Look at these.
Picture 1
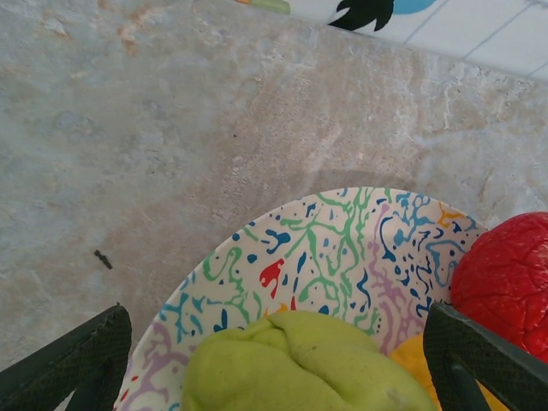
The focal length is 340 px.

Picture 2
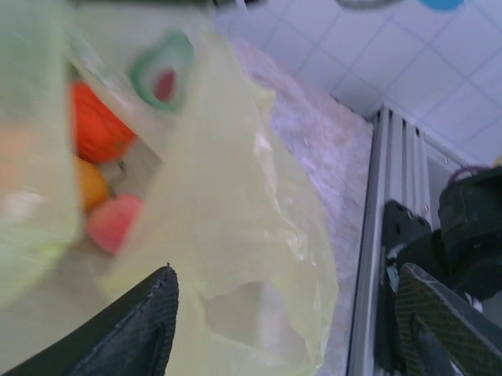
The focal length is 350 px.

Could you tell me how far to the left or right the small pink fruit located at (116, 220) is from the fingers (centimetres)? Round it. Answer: Left by 11 centimeters
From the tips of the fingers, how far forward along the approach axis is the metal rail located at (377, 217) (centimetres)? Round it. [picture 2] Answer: 27 centimeters
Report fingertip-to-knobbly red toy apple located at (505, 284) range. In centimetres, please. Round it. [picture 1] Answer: 10 centimeters
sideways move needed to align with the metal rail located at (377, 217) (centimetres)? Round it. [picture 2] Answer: Right by 11 centimeters
